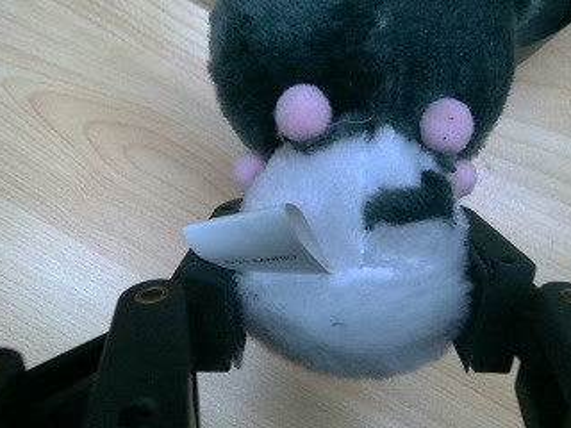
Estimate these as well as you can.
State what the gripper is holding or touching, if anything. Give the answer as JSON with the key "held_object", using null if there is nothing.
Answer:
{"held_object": "plush toy"}
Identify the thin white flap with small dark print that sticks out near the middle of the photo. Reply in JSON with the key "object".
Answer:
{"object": "fabric tag"}
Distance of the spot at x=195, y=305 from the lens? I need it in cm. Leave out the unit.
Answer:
7.8
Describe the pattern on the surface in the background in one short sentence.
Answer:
The surface has a light wood-grain pattern with curved, looping lines.
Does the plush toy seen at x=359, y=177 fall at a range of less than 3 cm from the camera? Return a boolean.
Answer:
false
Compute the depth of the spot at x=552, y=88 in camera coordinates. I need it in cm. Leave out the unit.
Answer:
18.1
